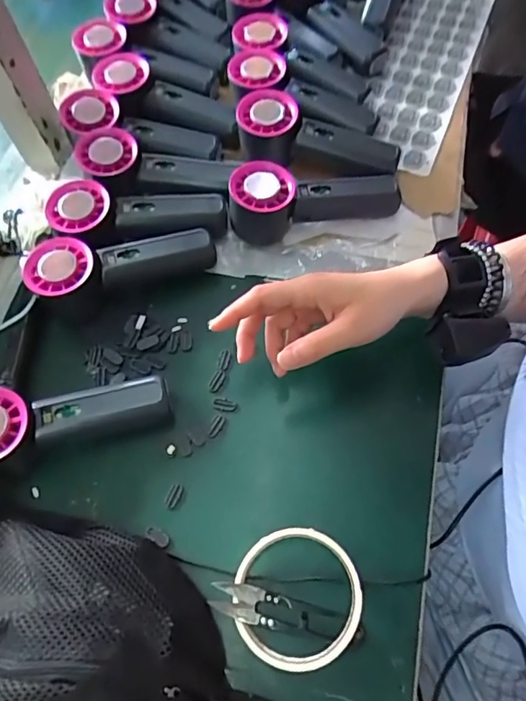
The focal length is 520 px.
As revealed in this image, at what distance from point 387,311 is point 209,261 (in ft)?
0.590

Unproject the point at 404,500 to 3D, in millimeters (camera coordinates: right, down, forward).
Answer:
(109, 115, 401)

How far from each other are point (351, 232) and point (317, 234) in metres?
0.033

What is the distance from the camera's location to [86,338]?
0.470 metres

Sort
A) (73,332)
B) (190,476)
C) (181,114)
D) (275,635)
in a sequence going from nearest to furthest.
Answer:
(275,635) < (190,476) < (73,332) < (181,114)

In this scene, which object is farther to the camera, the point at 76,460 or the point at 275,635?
the point at 76,460

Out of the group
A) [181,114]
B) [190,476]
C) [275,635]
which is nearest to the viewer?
[275,635]

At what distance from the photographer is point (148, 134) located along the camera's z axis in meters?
0.521

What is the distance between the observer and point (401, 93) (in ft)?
1.902

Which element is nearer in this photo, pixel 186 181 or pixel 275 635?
pixel 275 635

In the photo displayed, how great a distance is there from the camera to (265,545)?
1.212 feet

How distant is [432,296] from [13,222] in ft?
1.301

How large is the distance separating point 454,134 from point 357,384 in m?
0.295

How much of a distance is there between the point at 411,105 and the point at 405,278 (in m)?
0.295

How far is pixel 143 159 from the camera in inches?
19.73

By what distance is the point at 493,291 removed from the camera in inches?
15.97

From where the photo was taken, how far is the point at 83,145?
0.491 meters

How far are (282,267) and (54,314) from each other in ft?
0.686

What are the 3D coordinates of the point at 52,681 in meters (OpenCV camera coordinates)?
(-0.117, 0.184, 0.290)

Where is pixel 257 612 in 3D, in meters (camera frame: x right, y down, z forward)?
(-0.004, 0.179, 0.356)

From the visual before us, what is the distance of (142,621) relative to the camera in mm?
319

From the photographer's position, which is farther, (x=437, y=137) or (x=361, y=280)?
(x=437, y=137)

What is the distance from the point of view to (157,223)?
0.479 m
